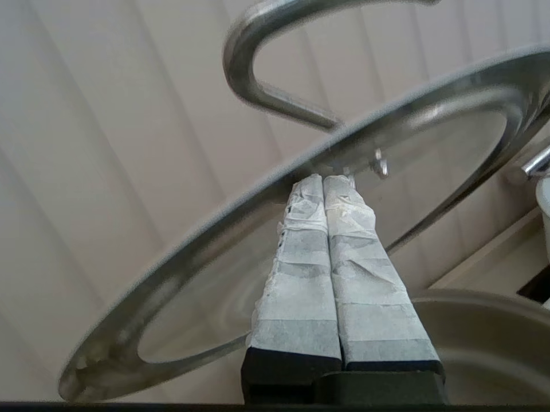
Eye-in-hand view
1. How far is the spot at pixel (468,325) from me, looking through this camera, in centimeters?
About 34.3 centimeters
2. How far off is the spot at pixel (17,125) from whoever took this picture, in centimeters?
About 27.3 centimeters
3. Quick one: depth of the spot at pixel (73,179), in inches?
About 11.7 inches
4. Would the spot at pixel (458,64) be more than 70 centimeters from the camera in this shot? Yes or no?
No
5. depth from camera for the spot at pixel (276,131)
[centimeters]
About 35.9 centimeters
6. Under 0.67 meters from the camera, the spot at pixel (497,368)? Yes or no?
Yes
